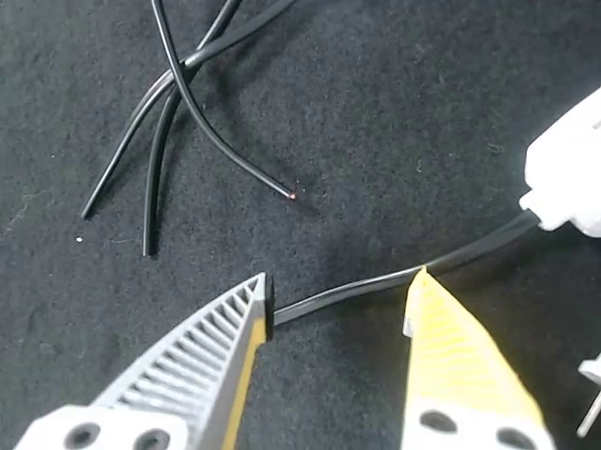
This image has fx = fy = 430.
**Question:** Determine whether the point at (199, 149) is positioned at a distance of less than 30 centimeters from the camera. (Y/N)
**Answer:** Y

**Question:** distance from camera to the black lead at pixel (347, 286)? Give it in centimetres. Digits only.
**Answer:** 14.2

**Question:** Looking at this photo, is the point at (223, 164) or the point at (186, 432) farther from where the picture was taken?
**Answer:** point at (223, 164)

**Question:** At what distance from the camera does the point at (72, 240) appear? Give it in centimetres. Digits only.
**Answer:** 18.0

